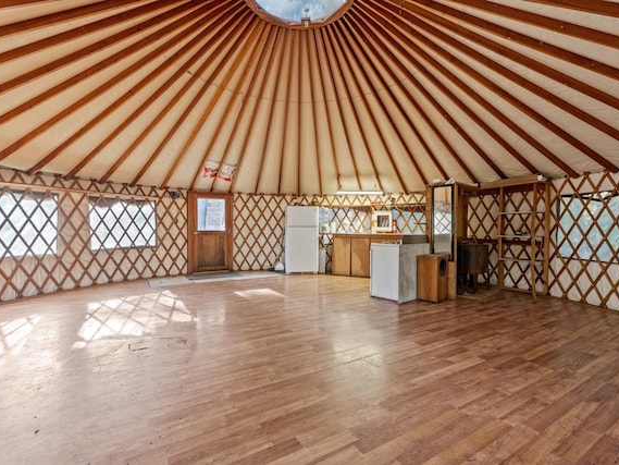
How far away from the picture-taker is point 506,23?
7.90 feet

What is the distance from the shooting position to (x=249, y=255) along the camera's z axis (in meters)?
6.79

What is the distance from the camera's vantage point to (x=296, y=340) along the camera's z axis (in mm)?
2737

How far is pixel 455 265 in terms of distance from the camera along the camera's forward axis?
168 inches

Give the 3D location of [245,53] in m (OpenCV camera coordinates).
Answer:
(-0.69, -1.92, 3.43)

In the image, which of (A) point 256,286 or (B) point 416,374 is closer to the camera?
(B) point 416,374

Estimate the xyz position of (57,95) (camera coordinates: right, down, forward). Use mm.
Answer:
(-2526, -1374, 3247)

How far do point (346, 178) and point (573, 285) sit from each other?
3.91m

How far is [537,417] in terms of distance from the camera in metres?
1.59

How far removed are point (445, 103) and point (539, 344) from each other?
278cm

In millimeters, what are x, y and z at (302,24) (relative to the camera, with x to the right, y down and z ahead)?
(-60, -2041, 3107)

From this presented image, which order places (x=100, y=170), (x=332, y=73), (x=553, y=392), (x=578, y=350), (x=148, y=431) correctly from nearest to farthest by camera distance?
(x=148, y=431) < (x=553, y=392) < (x=578, y=350) < (x=332, y=73) < (x=100, y=170)

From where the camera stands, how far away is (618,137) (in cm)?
313

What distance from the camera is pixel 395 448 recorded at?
138 cm

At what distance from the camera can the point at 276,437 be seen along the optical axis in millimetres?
1475

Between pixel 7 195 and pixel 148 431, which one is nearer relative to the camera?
pixel 148 431

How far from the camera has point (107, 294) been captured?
4530 mm

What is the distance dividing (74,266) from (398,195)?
225 inches

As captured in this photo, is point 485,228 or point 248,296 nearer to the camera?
point 248,296

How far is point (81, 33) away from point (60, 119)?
1.40 m

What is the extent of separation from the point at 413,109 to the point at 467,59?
1100mm

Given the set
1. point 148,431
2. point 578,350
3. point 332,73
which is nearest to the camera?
point 148,431

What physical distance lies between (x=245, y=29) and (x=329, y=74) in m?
1.11
